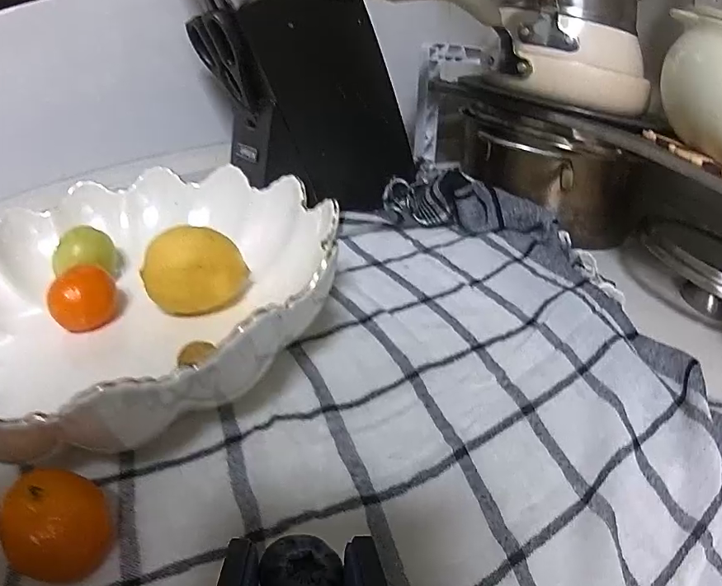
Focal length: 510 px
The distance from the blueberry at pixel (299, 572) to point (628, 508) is seventeen centimetres.
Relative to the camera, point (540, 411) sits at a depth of twenty-six centimetres.
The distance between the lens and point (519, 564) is eighteen centimetres.
